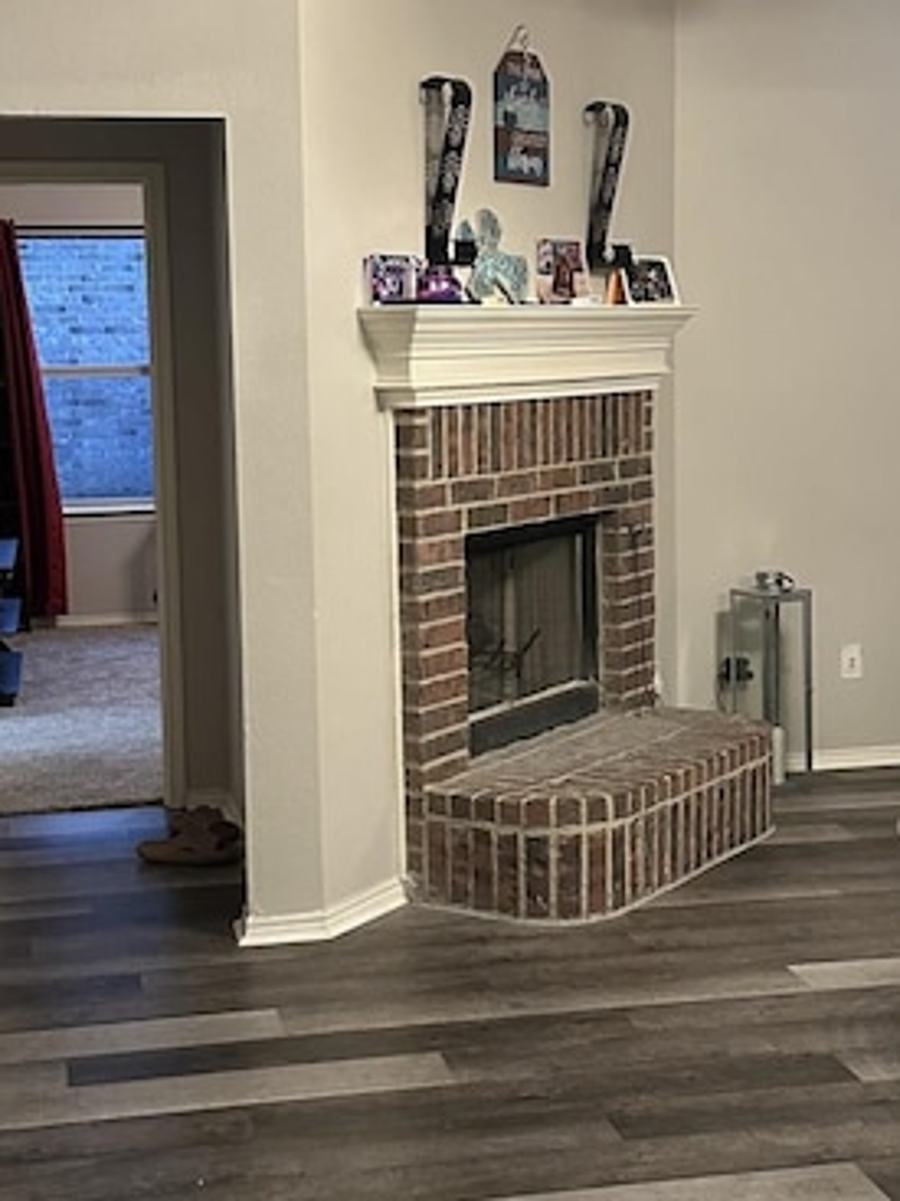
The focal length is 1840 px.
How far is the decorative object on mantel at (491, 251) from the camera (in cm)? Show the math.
Opposite edges: (486, 207), (486, 302)
Actual size parallel to the image plane ≈ 24.1 cm
Apparent size = 302 - 207 = 95 px
Depth = focal length × actual size / apparent size = 1840 × 24.1 / 95 = 466.8 cm
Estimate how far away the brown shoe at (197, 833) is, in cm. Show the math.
Opposite edges: (137, 846), (243, 844)
Actual size parallel to the image plane ≈ 28.7 cm
Apparent size = √((243 - 137)² + (846 - 844)²) = 106 px
Depth = focal length × actual size / apparent size = 1840 × 28.7 / 106 = 498.2 cm
